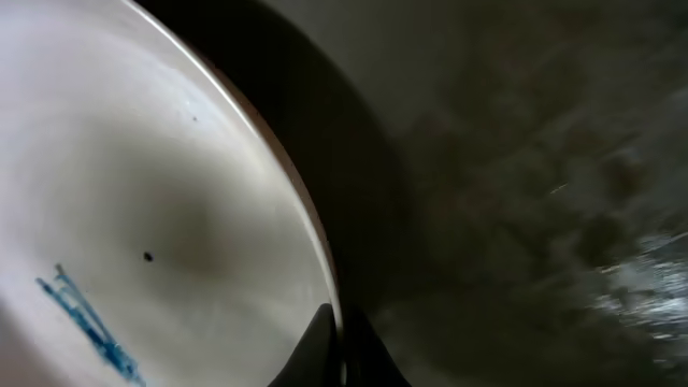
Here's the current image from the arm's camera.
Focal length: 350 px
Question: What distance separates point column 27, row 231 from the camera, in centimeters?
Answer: Its depth is about 13.1 cm.

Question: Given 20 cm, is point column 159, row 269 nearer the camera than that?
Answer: yes

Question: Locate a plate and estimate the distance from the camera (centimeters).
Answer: column 141, row 215, 11.3 cm

